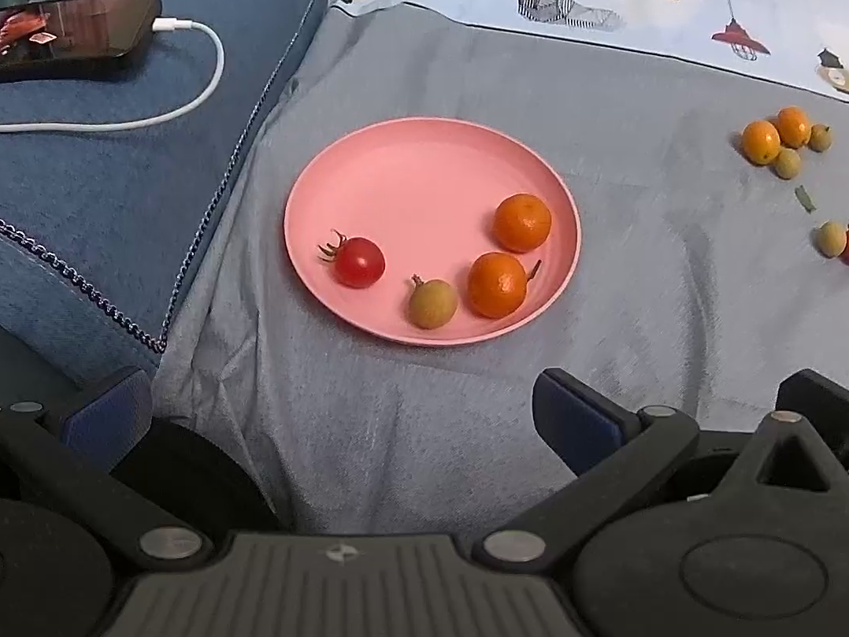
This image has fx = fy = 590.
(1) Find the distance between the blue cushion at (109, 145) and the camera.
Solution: ~28.8 centimetres
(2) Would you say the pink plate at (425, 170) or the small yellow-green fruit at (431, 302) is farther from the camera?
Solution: the pink plate
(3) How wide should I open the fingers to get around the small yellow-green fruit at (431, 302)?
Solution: ~3.0 centimetres
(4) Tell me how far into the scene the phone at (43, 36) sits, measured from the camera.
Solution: ~30.5 centimetres
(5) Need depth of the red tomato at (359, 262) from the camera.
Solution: ~36.4 centimetres
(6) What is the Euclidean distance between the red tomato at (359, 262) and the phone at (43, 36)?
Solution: ~24.1 centimetres
